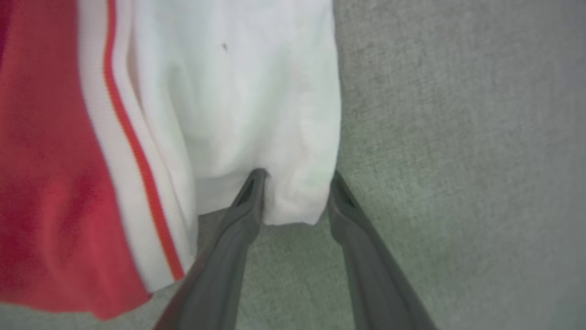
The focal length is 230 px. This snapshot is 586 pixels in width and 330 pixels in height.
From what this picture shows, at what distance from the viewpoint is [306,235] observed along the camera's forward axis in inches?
3.69

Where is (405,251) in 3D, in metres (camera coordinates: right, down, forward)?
(0.053, 0.041, 0.103)

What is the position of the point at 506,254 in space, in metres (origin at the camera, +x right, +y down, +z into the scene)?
(0.118, 0.051, 0.117)

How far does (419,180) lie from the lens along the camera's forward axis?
0.305 ft

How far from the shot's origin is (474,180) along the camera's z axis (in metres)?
0.098

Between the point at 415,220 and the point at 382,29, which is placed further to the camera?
the point at 415,220

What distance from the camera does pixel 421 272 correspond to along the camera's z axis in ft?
0.355

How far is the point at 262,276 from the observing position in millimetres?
96

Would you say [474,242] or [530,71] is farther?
[474,242]

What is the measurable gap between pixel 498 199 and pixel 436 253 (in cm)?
4.0

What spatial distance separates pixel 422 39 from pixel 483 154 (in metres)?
0.058

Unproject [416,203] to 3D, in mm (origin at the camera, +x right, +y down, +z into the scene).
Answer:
(54, 18, 96)

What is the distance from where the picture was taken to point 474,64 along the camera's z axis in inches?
3.27

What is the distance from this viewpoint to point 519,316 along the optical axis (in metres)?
0.141

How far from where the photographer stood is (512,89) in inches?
3.51

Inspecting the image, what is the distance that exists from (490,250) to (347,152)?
0.331ft

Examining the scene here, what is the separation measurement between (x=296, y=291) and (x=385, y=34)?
110mm

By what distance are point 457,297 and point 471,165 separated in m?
0.079

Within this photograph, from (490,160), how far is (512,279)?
0.287ft

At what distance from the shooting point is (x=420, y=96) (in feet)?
0.272

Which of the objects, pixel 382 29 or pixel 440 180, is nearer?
pixel 382 29
